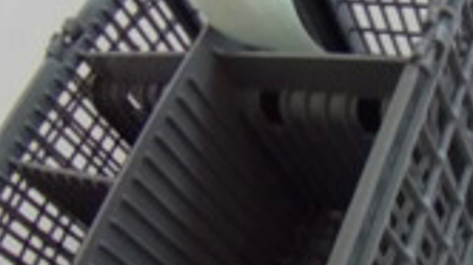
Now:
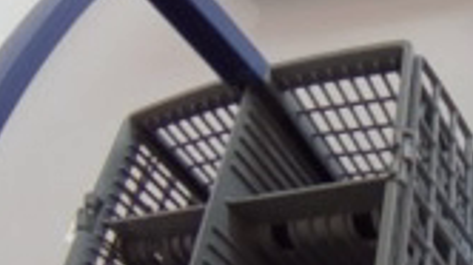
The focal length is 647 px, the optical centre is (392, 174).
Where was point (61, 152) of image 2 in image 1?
[26, 35]
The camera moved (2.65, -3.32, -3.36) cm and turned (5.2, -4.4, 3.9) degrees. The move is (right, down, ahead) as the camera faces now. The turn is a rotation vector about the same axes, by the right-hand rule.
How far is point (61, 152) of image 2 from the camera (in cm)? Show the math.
Match in image 1: (26, 35)
Lens distortion: too large to triangulate
Depth by eye ≈ 54.3 cm
